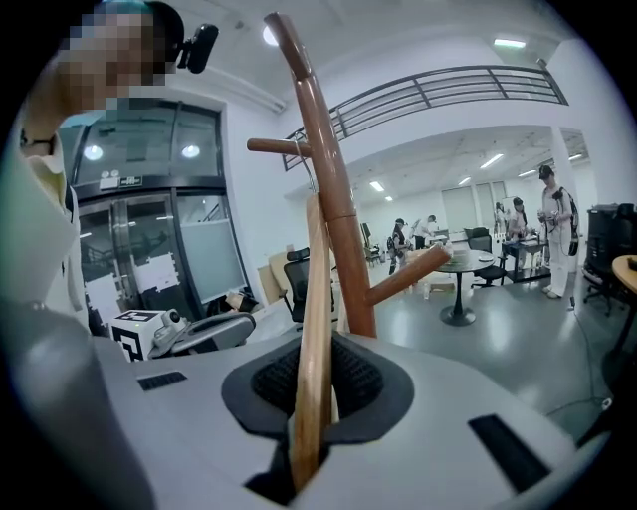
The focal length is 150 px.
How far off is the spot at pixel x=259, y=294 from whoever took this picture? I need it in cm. 259.9 centimeters from the camera.
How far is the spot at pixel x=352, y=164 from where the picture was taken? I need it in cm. Around 253.9 centimeters.
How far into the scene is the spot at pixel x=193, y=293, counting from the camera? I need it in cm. 186.6 centimeters from the camera.
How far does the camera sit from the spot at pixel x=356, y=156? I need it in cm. About 234.6 centimeters from the camera.
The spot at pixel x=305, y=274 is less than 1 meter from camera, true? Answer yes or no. No.
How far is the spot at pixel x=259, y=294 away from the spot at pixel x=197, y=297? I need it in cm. Best guess: 105.1 centimeters.
